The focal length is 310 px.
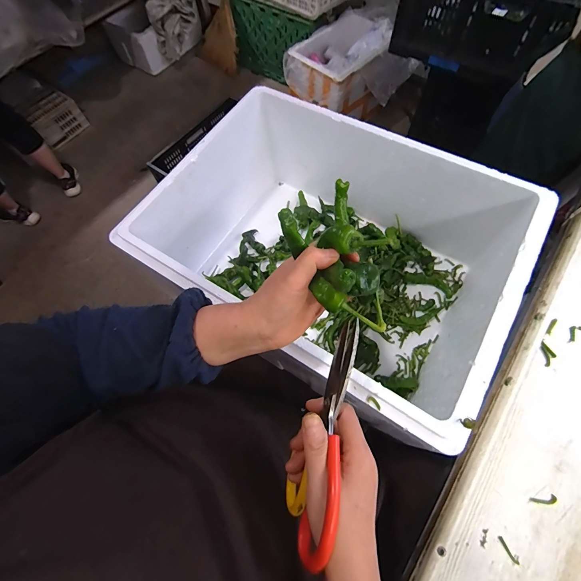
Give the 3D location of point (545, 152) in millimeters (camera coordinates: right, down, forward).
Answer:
(559, -302, 672)

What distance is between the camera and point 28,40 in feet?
4.835

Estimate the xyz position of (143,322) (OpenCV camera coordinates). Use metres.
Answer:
(-0.152, 0.033, 0.317)

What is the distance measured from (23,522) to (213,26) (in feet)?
8.473

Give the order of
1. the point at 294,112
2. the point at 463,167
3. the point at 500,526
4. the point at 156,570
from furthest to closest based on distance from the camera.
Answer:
the point at 294,112
the point at 463,167
the point at 500,526
the point at 156,570

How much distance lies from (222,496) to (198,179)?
0.525 metres

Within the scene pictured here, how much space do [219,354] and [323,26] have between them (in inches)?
75.86

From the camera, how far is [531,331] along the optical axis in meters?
0.471

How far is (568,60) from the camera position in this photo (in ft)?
1.951

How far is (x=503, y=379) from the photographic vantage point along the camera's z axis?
17.80 inches

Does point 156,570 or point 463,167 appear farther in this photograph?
point 463,167

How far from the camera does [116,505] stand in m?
0.196

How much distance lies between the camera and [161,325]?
0.313 metres

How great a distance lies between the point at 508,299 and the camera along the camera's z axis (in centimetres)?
41.7

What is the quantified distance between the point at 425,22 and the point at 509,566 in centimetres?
132.2

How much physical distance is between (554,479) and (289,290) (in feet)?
1.466

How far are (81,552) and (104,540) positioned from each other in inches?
0.48

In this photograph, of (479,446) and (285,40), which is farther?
(285,40)

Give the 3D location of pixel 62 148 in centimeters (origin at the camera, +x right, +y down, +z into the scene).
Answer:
(-137.1, -85.5, 184.2)

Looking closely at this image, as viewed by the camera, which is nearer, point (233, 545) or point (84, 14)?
point (233, 545)

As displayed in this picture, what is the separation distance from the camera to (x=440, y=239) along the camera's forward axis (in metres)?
0.693

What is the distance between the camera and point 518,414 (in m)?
0.439

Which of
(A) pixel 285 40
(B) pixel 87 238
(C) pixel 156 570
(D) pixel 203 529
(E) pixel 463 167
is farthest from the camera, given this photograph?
(A) pixel 285 40
